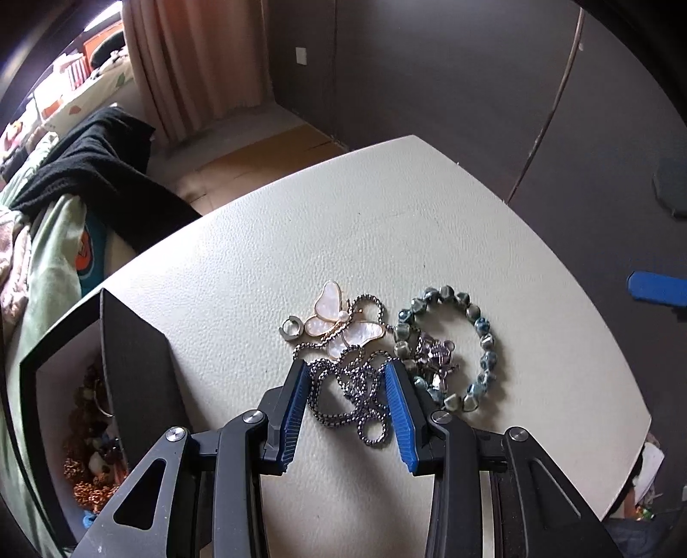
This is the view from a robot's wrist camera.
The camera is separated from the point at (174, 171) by 92.2cm.
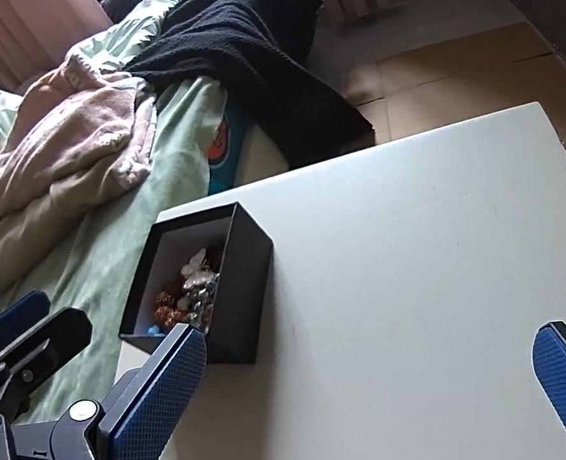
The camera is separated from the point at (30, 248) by 58.0cm.
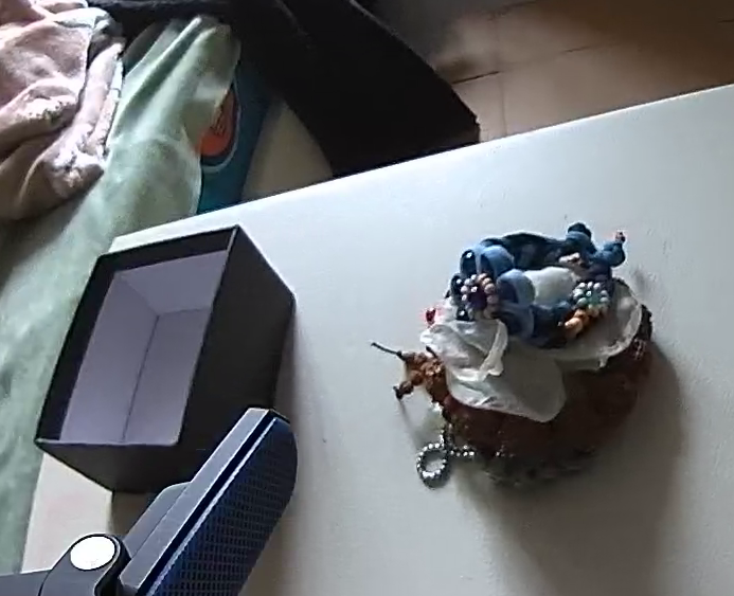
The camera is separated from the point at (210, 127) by 66.1cm.
